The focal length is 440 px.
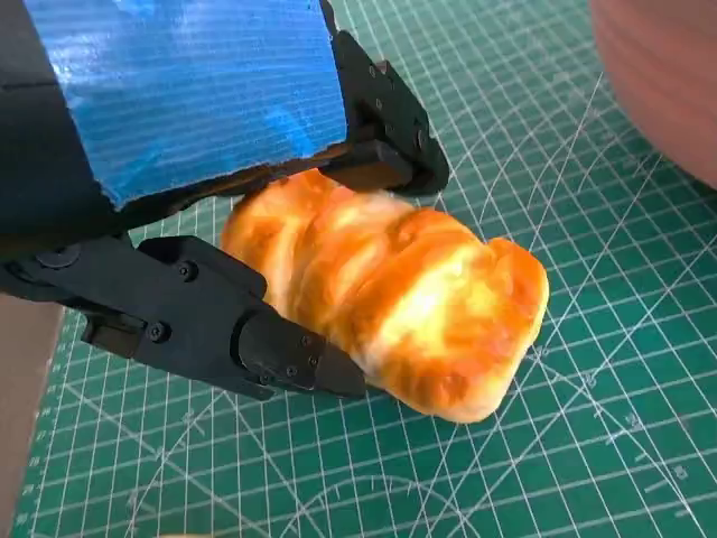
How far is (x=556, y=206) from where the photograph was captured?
0.561ft

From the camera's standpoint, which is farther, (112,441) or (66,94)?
(112,441)

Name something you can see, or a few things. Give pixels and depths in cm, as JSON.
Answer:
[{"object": "roll", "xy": [403, 296], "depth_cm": 11.9}]

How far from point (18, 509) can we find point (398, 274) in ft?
0.532

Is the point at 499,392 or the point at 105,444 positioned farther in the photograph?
the point at 105,444

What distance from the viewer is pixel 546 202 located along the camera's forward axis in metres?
0.173

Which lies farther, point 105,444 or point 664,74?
point 105,444

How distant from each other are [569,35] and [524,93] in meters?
0.049

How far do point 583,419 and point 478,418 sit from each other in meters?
0.038

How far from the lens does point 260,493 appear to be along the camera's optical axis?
0.140m

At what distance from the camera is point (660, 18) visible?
0.095 metres

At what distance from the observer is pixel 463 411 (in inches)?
4.52

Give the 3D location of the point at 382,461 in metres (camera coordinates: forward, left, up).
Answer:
(0.137, -0.008, -0.059)

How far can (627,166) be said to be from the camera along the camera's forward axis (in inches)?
6.82

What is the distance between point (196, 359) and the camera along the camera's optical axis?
0.271 ft

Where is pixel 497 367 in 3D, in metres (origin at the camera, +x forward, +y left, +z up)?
(0.115, -0.037, -0.025)

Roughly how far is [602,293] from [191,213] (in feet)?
0.610

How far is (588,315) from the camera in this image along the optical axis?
5.75 inches
